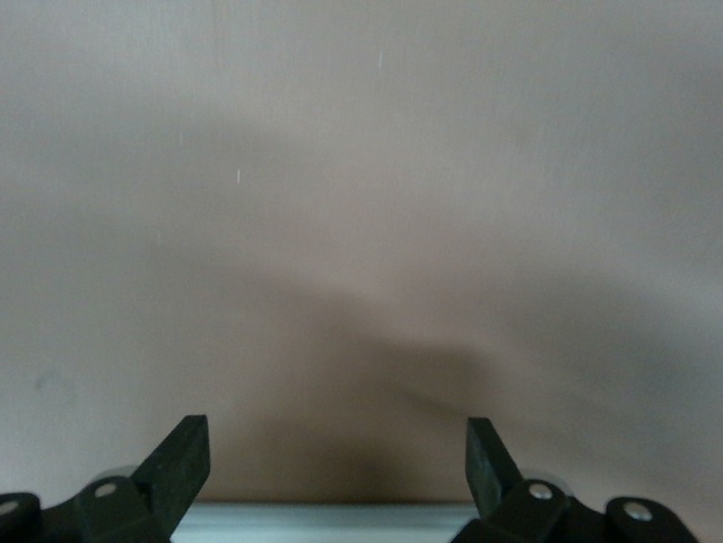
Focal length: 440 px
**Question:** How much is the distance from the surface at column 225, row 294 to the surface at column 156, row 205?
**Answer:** 6 centimeters

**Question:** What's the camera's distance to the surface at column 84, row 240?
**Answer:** 25 centimeters

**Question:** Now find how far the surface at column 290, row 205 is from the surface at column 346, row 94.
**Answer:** 6 centimeters

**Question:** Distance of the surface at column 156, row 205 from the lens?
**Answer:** 24 centimeters

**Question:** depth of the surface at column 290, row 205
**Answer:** 24 centimeters

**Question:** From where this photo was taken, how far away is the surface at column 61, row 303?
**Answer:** 26 centimeters

